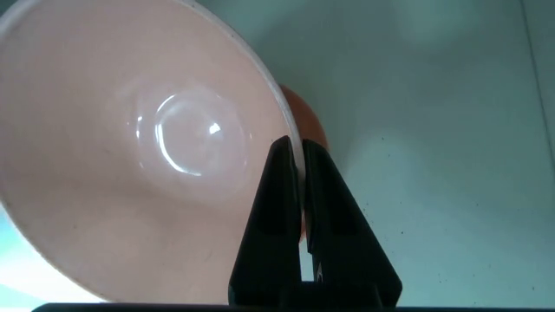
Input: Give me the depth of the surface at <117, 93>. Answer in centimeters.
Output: 16.9 cm
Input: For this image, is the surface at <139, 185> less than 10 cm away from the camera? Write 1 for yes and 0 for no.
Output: 0
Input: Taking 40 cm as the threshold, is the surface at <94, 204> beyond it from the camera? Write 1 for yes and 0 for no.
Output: 0
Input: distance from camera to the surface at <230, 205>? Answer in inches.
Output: 7.1 in
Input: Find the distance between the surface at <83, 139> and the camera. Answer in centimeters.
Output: 17.1 cm
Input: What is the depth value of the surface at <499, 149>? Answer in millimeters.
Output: 189 mm
